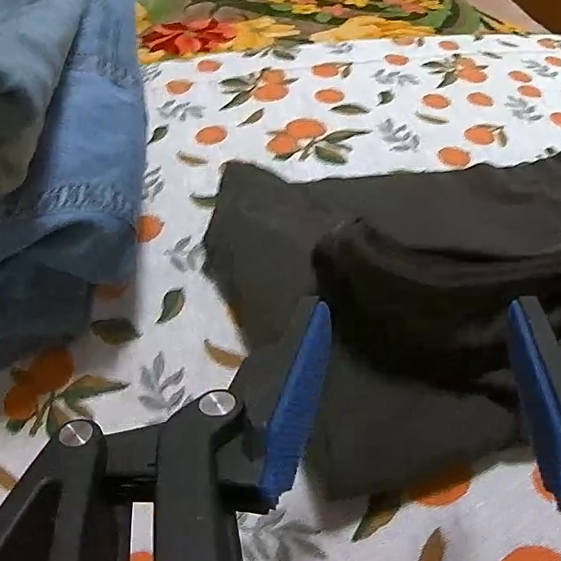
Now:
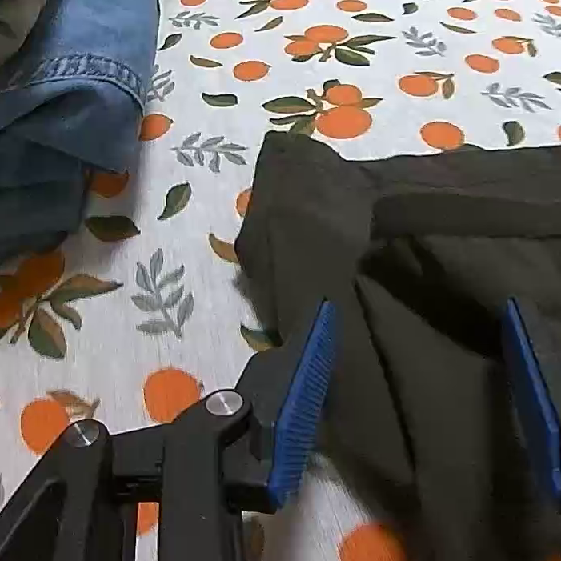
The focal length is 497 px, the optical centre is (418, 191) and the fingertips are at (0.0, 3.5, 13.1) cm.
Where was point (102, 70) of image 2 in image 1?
[99, 199]
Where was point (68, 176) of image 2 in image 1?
[74, 291]
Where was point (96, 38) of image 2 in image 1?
[91, 167]
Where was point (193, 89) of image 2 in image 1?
[181, 189]
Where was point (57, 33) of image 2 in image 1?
[54, 161]
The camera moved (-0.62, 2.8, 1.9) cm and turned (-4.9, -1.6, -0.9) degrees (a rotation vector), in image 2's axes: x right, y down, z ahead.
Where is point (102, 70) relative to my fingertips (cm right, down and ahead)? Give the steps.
Match in image 1: (99, 199)
Lens distortion: too large to triangulate
Depth ≈ 13.8 cm
Right of the camera ≈ -10.6 cm
Down from the camera ≈ -4.1 cm
Offset = (right, down, depth) - fingertips = (-10.6, -4.1, 13.8) - (0.0, 3.5, 13.1) = (-10.6, -7.6, 0.7) cm
If I closed now, would that point be between the fingertips? no
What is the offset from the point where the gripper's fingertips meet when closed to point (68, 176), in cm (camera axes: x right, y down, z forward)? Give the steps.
Match in image 1: (74, 291)
Lens distortion: too large to triangulate
Depth ≈ 14.1 cm
Right of the camera ≈ -12.2 cm
Down from the camera ≈ -0.5 cm
Offset = (right, down, depth) - fingertips = (-12.2, -0.5, 14.1) - (0.0, 3.5, 13.1) = (-12.2, -4.0, 1.0) cm
If I closed now, would that point be between the fingertips? no
